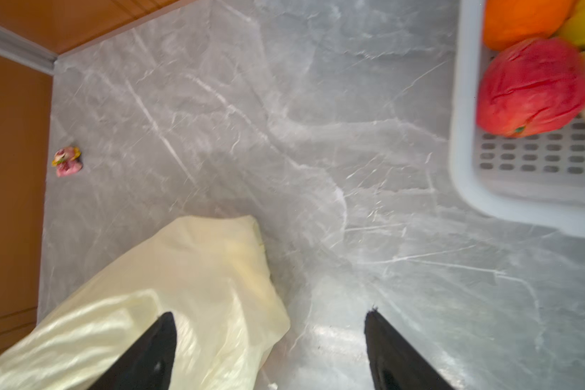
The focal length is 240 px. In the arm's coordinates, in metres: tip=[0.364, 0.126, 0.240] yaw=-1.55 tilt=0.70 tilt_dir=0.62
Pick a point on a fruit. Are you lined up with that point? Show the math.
Fruit: pixel (536, 85)
Spot straight below the gripper: (344, 247)
Gap right in the image ~ 0.154 m
Gap up in the image ~ 0.132 m
Image right, in the arm's axes = (cos(yaw), sin(yaw)) = (cos(-1.55), sin(-1.55)) = (0.021, -1.000)
Image up, in the arm's axes = (-sin(yaw), cos(yaw)) = (1.000, 0.021)
Move = gap right * image right + gap up * image up = 0.154 * (0.021, -1.000) + 0.132 * (1.000, 0.021) = (0.135, -0.151) m
Goal = tip + move = (0.364, 0.126) + (0.135, -0.151) = (0.499, -0.025) m
Length of the move = sqrt(0.135**2 + (-0.151)**2) = 0.203 m
Lined up (within 0.02 m)? 0.203 >= 0.02, so no
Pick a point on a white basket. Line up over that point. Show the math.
White basket: pixel (543, 179)
Spot straight below the gripper: (344, 247)
Gap right in the image ~ 0.183 m
Gap up in the image ~ 0.070 m
Image right, in the arm's axes = (cos(yaw), sin(yaw)) = (cos(-1.55), sin(-1.55)) = (0.021, -1.000)
Image up, in the arm's axes = (-sin(yaw), cos(yaw)) = (1.000, 0.021)
Move = gap right * image right + gap up * image up = 0.183 * (0.021, -1.000) + 0.070 * (1.000, 0.021) = (0.074, -0.182) m
Goal = tip + move = (0.364, 0.126) + (0.074, -0.182) = (0.438, -0.056) m
Length of the move = sqrt(0.074**2 + (-0.182)**2) = 0.196 m
Lined up before moving (within 0.02 m)? 0.196 >= 0.02, so no
